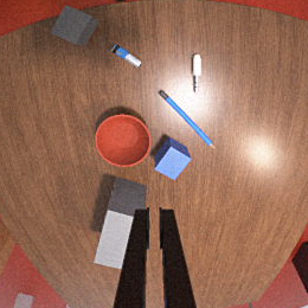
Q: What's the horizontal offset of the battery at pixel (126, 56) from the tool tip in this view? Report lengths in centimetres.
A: left by 4.3 cm
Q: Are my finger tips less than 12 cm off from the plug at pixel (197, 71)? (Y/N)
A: N
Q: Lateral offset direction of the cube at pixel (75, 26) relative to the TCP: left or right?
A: left
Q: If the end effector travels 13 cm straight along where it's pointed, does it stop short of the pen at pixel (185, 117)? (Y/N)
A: Y
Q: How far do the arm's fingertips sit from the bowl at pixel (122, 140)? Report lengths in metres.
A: 0.281 m
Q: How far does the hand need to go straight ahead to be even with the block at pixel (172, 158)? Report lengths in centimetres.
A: 23.1 cm
